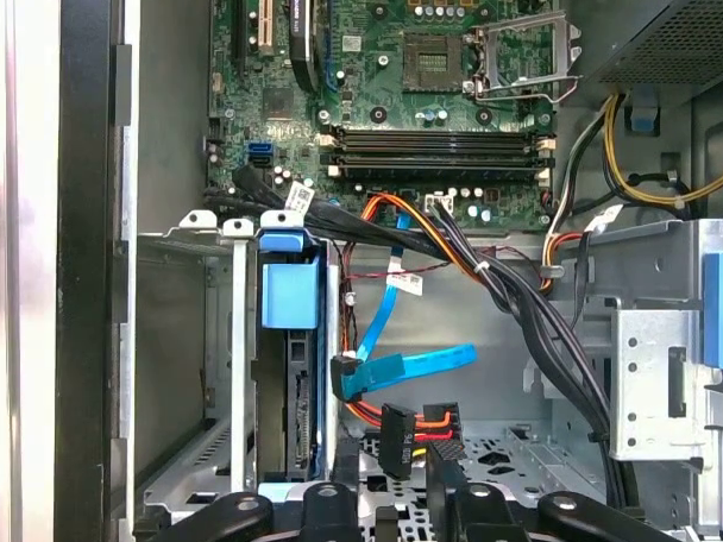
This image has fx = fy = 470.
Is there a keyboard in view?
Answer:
No, there isn't.
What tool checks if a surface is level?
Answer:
A spirit level
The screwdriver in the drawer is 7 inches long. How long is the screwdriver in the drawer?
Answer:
7 inches
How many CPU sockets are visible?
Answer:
There is one CPU socket.
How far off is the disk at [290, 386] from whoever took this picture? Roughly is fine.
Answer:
8 inches.
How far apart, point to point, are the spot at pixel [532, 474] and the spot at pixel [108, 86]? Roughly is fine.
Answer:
11 inches.
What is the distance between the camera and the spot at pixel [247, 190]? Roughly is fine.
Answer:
11 inches.
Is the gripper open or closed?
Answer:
The gripper is open.
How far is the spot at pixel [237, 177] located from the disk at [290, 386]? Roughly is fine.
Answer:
6 inches.
